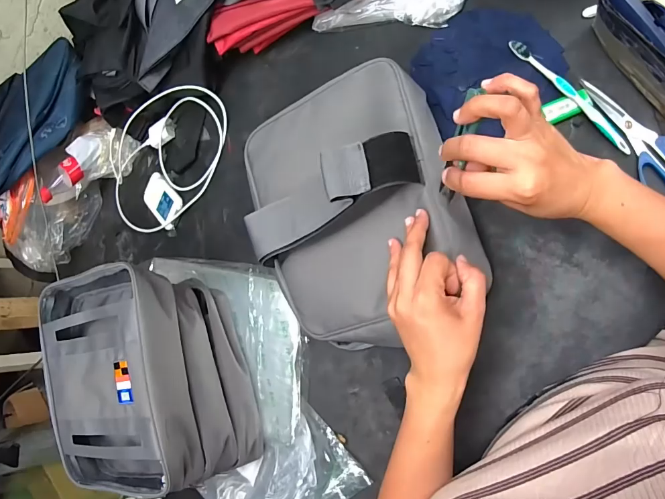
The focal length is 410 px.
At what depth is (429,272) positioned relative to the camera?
0.307 m

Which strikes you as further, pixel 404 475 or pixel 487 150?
pixel 404 475

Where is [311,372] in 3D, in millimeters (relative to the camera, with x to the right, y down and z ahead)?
(-30, 158, 519)

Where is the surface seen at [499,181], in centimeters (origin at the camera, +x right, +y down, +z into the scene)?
(11.1, -4.7, 25.9)

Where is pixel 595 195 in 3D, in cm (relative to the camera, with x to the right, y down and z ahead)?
(19.4, -4.2, 26.2)

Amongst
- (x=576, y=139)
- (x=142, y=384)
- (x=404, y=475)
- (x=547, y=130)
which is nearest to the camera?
(x=547, y=130)

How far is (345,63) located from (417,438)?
461 millimetres

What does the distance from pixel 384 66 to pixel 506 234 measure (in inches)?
8.52

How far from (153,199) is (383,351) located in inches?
19.50

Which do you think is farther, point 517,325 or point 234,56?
point 234,56

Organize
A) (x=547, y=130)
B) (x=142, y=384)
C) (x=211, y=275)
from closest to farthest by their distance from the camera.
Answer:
(x=547, y=130)
(x=142, y=384)
(x=211, y=275)

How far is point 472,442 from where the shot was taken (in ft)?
1.359

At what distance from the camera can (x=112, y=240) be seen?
2.639ft

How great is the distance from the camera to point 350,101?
0.405 meters

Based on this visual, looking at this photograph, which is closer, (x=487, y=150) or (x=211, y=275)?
(x=487, y=150)

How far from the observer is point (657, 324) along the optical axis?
0.312 metres

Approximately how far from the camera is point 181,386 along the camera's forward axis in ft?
1.466

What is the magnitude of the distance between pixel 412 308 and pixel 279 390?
0.991ft

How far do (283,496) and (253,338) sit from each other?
22.9cm

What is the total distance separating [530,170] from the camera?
0.246m

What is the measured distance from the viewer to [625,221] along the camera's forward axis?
253 millimetres

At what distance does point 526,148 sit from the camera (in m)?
0.247

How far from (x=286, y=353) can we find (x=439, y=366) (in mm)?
266
